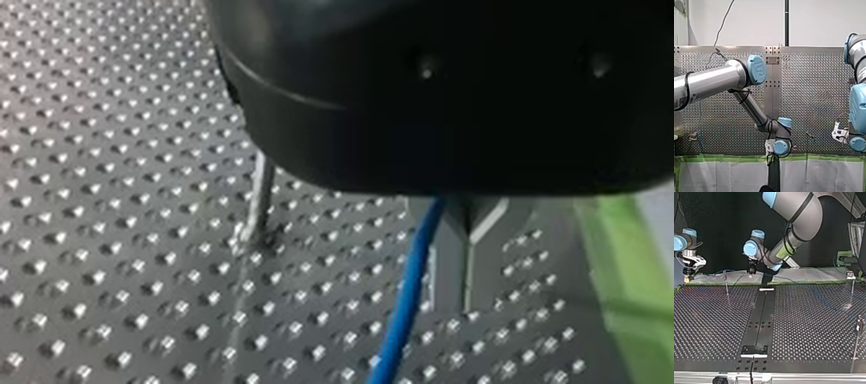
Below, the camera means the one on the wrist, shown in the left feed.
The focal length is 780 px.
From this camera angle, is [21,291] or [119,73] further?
[119,73]

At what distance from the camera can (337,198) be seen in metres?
0.371

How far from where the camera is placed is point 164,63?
1.568 ft

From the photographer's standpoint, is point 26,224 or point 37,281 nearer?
point 37,281

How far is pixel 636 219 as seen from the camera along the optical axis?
41.8cm

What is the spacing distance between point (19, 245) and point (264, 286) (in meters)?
0.089

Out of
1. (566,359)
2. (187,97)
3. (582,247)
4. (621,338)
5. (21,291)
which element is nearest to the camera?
(21,291)

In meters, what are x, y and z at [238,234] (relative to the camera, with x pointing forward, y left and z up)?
(0.328, 0.040, -0.018)

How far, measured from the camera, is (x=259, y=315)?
28.4 centimetres

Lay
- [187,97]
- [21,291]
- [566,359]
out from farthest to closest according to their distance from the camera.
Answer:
[187,97] → [566,359] → [21,291]

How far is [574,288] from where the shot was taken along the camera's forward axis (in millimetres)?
340

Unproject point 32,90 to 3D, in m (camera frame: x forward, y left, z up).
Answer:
(0.410, 0.150, 0.050)

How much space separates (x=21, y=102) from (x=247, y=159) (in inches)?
4.37

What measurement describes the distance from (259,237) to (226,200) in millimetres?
34

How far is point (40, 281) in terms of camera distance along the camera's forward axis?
279 mm

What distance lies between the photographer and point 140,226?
0.321m

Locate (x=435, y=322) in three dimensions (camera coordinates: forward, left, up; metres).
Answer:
(0.299, -0.038, -0.050)

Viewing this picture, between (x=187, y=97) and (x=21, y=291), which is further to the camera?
(x=187, y=97)

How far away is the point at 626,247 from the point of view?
38.6cm

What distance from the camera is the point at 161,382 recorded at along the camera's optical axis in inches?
9.65

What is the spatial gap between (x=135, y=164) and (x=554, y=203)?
212 millimetres

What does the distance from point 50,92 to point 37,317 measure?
180 millimetres
